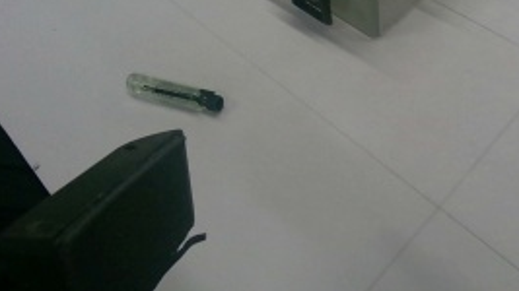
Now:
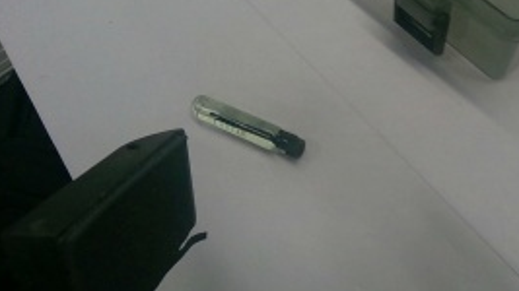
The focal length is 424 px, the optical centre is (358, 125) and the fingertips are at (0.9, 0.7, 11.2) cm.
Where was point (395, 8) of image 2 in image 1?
out of view
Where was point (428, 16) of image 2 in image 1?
out of view
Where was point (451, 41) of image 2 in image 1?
[337, 13]
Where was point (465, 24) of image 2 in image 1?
out of view
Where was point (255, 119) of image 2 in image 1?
[180, 86]
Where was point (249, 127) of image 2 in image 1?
[175, 92]
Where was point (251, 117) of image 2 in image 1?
[176, 85]
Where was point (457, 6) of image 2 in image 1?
out of view
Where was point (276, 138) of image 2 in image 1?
[199, 98]
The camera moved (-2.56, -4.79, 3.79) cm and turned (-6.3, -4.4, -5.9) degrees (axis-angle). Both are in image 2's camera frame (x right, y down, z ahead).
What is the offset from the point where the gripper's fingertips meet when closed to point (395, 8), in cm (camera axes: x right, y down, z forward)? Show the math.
Same point in image 1: out of view, so can't triangulate
Estimated depth ≈ 17.8 cm
Right of the camera = (x − centre x) × depth / focal length = (395 − 358) × 17.8 / 424 = 1.6 cm
Down from the camera = (y − centre y) × depth / focal length = (8 − 125) × 17.8 / 424 = -4.9 cm
From the fingertips = (right, down, depth) − fingertips = (1.6, -4.9, 17.8) − (0.9, 0.7, 11.2) = (0.7, -5.6, 6.6) cm
Is that point where the fingertips would close? no
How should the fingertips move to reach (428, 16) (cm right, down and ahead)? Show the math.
Same point in image 1: out of view, so can't triangulate
Estimated depth ≈ 15.9 cm
Right of the camera = (x − centre x) × depth / focal length = (428 − 358) × 15.9 / 424 = 2.6 cm
Down from the camera = (y − centre y) × depth / focal length = (16 − 125) × 15.9 / 424 = -4.1 cm
From the fingertips = (right, down, depth) − fingertips = (2.6, -4.1, 15.9) − (0.9, 0.7, 11.2) = (1.7, -4.8, 4.7) cm
Is that point where the fingertips would close? no
